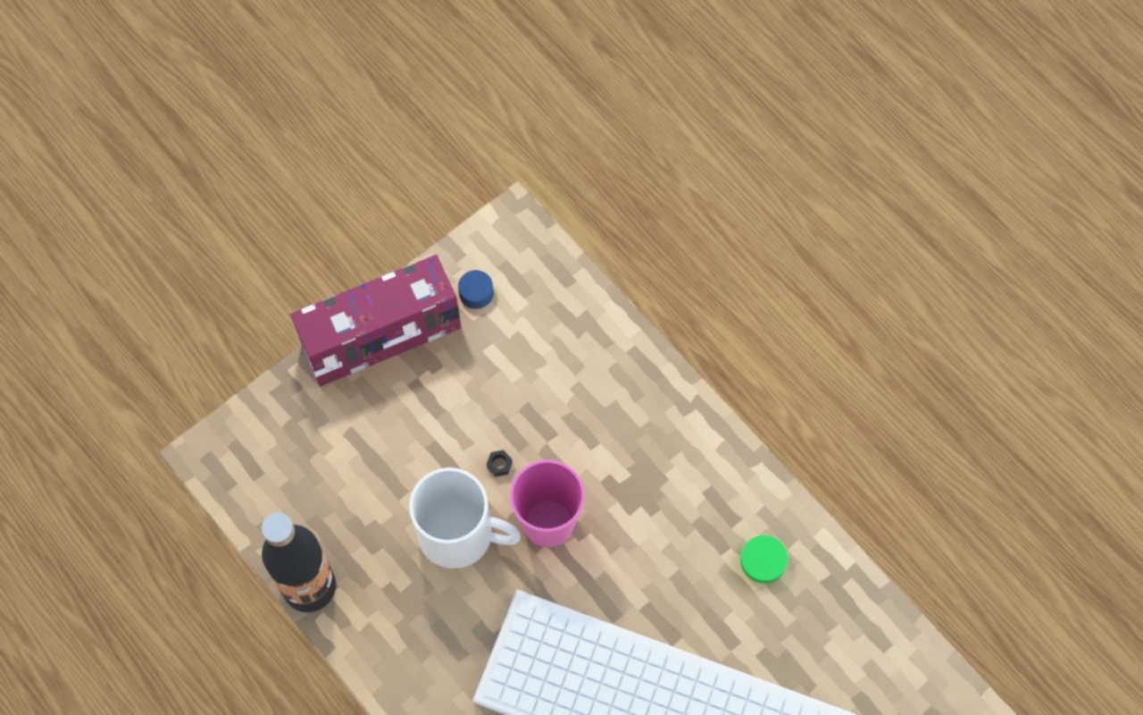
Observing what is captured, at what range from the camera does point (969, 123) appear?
3.002 meters

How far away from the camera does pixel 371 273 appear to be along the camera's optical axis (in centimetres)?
290.9

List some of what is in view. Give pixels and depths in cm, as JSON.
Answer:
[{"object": "mug", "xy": [454, 517], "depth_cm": 205.8}, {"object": "bottle", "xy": [296, 564], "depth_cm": 187.7}]

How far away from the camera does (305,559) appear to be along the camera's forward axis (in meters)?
1.883

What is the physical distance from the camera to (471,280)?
214.2 cm

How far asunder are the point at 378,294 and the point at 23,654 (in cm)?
99.4

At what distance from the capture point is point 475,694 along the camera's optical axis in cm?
197.7

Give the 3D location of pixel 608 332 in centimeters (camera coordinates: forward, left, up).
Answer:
(214.2, -4.3, 2.8)

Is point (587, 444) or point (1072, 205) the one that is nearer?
point (587, 444)

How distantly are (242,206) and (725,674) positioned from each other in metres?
1.324

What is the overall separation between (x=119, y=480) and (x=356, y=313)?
2.918 feet

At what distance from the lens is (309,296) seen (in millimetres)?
2895

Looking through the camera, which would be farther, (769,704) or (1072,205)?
(1072,205)

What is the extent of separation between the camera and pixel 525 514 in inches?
80.55

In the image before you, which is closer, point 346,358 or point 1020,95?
point 346,358

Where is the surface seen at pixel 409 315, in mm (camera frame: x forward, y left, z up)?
(2051, 180, 46)

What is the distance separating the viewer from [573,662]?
198.5 cm

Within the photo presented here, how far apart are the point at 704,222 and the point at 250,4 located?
0.851m
